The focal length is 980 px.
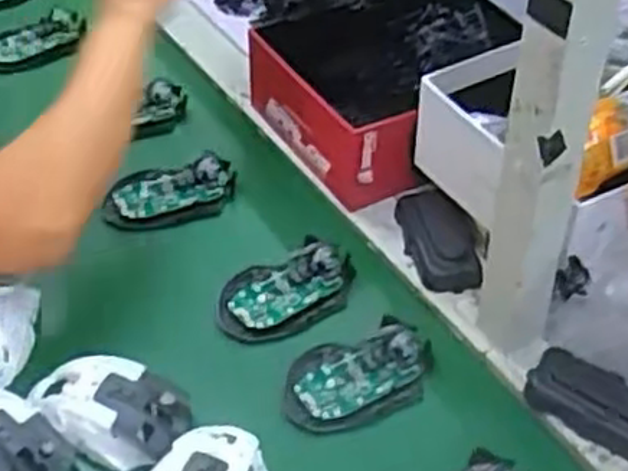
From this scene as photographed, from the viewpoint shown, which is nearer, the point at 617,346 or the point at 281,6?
the point at 617,346

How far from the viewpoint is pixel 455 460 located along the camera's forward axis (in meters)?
0.667

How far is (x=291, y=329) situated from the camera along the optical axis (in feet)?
2.491

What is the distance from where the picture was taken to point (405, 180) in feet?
2.745

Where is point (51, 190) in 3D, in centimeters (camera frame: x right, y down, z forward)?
(-18.2, -3.1, 69.1)

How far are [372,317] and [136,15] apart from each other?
12.43 inches

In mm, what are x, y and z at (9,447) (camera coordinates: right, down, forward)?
(-196, 136, 649)

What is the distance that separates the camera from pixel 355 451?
682 mm

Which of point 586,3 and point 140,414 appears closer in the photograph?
point 586,3

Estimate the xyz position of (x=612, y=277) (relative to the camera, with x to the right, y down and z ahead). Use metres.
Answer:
(0.216, 0.030, 0.699)

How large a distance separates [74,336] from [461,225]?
323mm

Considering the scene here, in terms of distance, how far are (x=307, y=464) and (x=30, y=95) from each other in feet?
1.782

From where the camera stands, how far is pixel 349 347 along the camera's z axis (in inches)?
28.83

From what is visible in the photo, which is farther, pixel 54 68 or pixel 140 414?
pixel 54 68

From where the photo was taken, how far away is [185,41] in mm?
1038

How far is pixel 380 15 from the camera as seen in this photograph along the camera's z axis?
0.964 meters

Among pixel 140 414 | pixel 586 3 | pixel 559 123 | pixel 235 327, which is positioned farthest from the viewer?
pixel 235 327

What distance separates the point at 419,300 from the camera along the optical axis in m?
0.783

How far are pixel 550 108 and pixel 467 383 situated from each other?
0.750 ft

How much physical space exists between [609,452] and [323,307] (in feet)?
0.786

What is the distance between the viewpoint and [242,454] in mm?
648

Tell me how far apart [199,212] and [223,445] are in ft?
0.829

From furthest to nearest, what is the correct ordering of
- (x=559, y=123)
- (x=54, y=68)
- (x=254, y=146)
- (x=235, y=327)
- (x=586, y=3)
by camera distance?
(x=54, y=68) > (x=254, y=146) > (x=235, y=327) > (x=559, y=123) > (x=586, y=3)
